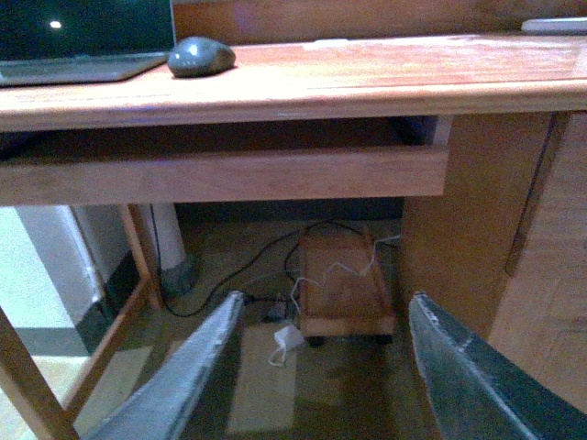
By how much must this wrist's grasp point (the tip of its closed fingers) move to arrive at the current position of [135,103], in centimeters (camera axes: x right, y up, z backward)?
(-14.8, 13.0, -22.1)

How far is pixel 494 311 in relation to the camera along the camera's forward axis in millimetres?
455

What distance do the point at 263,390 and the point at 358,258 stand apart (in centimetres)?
52.2

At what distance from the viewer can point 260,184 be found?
367 mm

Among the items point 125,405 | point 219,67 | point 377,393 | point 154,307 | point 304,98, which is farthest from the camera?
point 154,307

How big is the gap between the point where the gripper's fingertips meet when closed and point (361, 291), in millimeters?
1020

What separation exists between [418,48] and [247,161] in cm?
30.3

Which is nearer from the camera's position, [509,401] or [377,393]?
[509,401]

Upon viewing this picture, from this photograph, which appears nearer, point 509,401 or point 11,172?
point 509,401

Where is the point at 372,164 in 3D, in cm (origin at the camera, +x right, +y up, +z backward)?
(7.6, 5.8, -35.2)

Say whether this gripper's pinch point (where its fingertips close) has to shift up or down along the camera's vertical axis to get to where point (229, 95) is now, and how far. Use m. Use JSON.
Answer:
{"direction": "up", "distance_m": 0.135}

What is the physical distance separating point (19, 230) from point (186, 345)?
92.4 centimetres

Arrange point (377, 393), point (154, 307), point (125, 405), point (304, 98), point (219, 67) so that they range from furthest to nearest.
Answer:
point (154, 307), point (377, 393), point (219, 67), point (304, 98), point (125, 405)

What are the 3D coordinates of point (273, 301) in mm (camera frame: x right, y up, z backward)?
(-63, -240, -1141)

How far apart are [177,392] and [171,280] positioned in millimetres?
1208

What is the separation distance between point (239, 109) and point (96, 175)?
6.81 inches

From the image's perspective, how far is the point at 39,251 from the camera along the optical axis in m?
0.83

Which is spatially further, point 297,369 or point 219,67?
point 297,369

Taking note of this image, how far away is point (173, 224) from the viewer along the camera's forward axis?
1.17m

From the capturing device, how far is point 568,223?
0.38 meters

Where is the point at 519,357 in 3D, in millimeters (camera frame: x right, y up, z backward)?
(303, -178, -486)

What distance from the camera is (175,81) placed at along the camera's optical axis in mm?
386

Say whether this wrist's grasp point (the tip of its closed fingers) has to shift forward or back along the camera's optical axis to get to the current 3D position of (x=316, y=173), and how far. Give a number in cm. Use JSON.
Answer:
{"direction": "forward", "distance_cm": 25.9}

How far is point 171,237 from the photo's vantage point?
3.815 ft

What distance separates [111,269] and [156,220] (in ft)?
0.62

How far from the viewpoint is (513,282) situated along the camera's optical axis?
1.391 feet

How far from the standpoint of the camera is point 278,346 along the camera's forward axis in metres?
1.00
